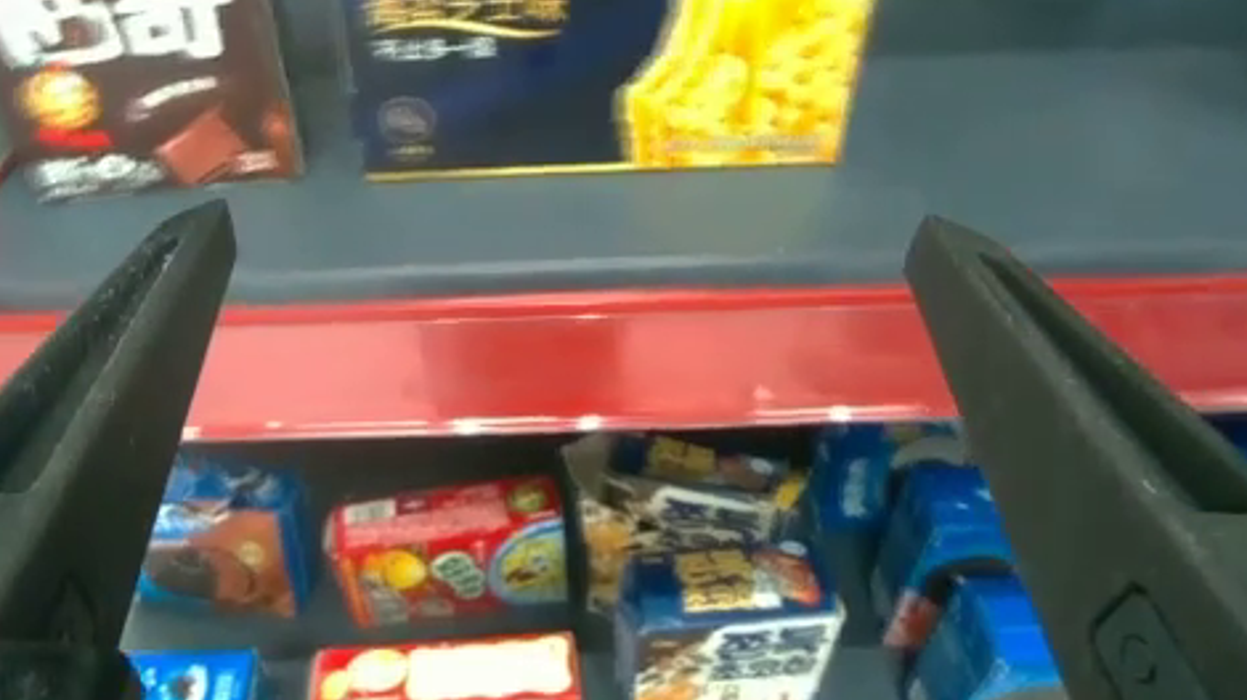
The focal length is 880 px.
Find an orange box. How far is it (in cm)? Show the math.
Location: (476, 685)
Opposite edges: (311, 682), (579, 682)
Apparent size = 579 − 311 = 268 px
Actual size ≈ 14.6 cm
Depth = focal length × actual size ÷ apparent size = 880 × 14.6 ÷ 268 = 47.9 cm
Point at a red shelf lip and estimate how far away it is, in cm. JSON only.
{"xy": [680, 356], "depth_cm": 25.5}
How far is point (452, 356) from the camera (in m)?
0.26
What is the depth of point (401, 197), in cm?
29.0
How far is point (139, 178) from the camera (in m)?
0.29
